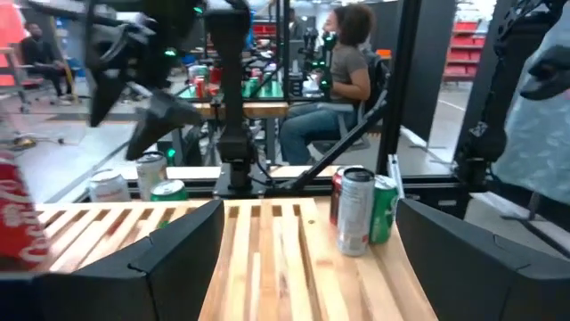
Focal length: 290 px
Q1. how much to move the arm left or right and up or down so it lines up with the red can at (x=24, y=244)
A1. You'd go 0.270 m to the left and 0.118 m down.

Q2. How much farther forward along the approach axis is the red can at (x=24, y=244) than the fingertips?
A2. Something like 0.141 m.

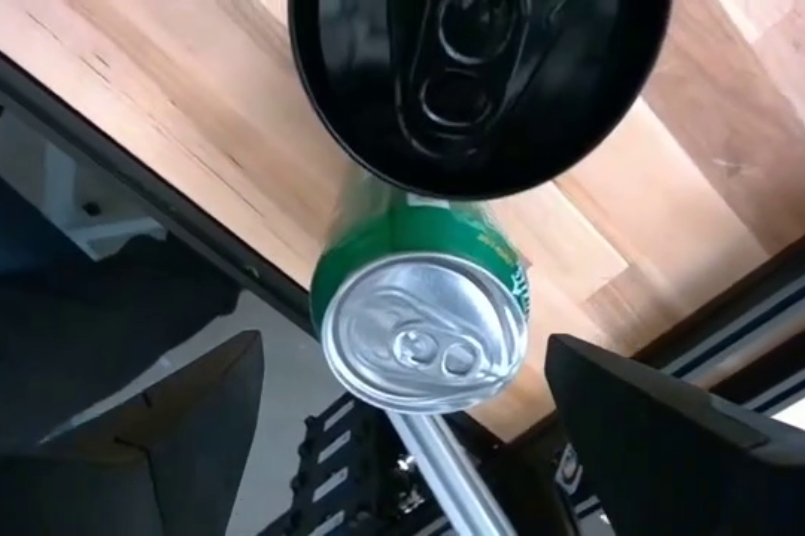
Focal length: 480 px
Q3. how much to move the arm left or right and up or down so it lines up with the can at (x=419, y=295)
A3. You'd go 0.002 m to the right and 0.003 m up.

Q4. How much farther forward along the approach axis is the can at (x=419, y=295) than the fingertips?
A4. Something like 0.023 m.

